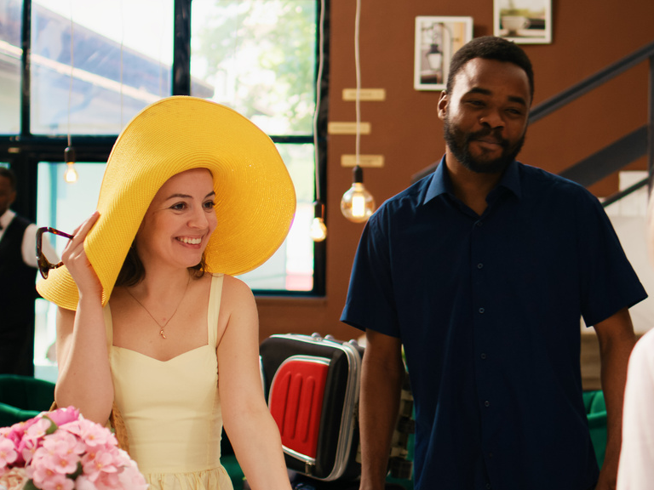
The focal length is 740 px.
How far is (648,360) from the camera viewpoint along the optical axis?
2.47 feet

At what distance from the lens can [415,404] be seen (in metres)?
1.59

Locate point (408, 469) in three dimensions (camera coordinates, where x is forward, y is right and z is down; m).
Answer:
(2.13, 0.23, 0.65)

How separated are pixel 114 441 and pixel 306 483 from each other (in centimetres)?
156

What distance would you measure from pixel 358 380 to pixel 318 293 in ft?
11.0

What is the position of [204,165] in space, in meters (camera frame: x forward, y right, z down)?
(1.55, -0.25, -0.16)

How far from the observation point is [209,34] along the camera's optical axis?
580cm

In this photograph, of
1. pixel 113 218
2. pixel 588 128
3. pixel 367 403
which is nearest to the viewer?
pixel 113 218

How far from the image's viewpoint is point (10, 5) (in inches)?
237

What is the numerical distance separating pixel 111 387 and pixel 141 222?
327mm

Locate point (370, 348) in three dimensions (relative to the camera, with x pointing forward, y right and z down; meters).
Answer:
(1.65, 0.10, 0.23)

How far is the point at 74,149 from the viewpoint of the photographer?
585 centimetres

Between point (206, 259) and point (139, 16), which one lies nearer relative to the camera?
point (206, 259)

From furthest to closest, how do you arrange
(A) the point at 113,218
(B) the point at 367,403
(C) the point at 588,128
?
(C) the point at 588,128 > (B) the point at 367,403 > (A) the point at 113,218

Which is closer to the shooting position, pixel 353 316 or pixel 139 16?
pixel 353 316

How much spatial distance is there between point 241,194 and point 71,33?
16.0 feet

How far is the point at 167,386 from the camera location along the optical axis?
1.45 meters

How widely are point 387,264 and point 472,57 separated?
477 mm

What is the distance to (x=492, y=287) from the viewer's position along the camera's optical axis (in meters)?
1.50

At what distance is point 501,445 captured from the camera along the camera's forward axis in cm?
145

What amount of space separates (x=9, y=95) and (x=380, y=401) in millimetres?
5295

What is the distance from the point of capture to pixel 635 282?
146 cm

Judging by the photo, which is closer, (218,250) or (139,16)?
(218,250)
